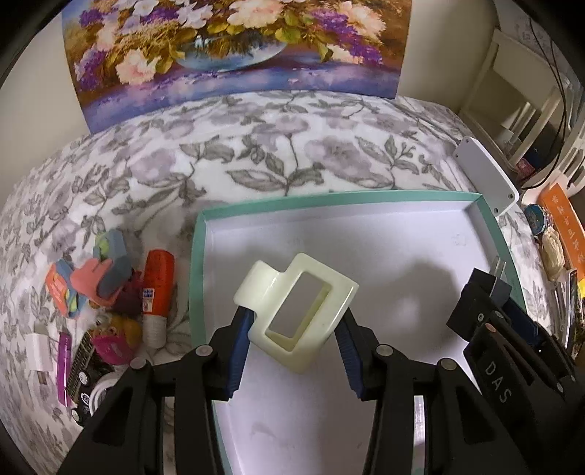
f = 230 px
Depth-wise, of point x=201, y=225 and point x=216, y=128, the nearer is point x=201, y=225.
Point x=245, y=67 has a depth from the camera of 252 mm.
From point x=108, y=221 to point x=370, y=156 it is 304 mm.
Along the camera's viewing axis, point x=108, y=221 is 184 mm out.
The distance from the camera to point x=209, y=133 comes out to 239 mm.
From where the picture was taken, point x=370, y=156 is about 230 mm away.
